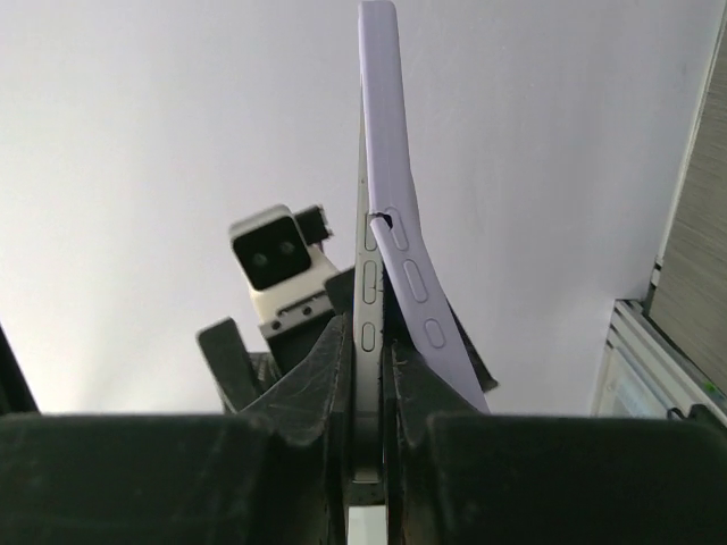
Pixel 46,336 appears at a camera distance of 29.8 inches.
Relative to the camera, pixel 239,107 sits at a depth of 23.7 inches.
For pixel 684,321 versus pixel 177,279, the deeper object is pixel 177,279.
